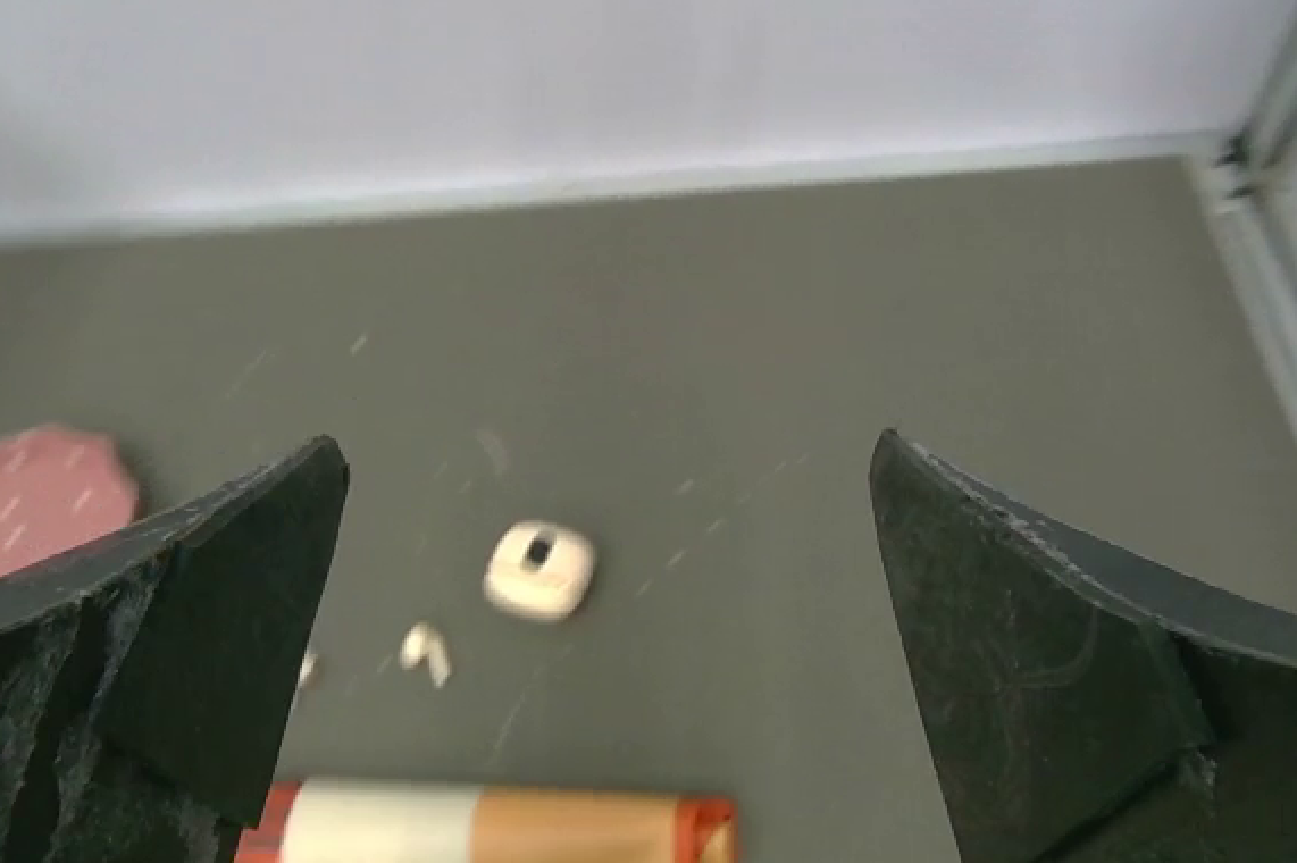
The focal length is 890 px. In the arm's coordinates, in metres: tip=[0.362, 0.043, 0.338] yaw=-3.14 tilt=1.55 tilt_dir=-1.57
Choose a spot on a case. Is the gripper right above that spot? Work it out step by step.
Case: pixel (539, 568)
Spot straight below the gripper: (743, 821)
Error right in the picture ≈ -0.094 m
Error up in the picture ≈ 0.116 m
Picture right, in the arm's axes = (cos(yaw), sin(yaw)) = (cos(-3.14), sin(-3.14)) = (-1.000, -0.002)
Picture up, in the arm's axes = (-sin(yaw), cos(yaw)) = (0.002, -1.000)
Move = error right * picture right + error up * picture up = -0.094 * (-1.000, -0.002) + 0.116 * (0.002, -1.000) = (0.094, -0.116) m
Target = tip + move = (0.362, 0.043) + (0.094, -0.116) = (0.456, -0.073) m
Length of the move = sqrt(0.094^2 + (-0.116)^2) = 0.149 m
Lined up (within 0.02 m)? 0.149 >= 0.02, so no
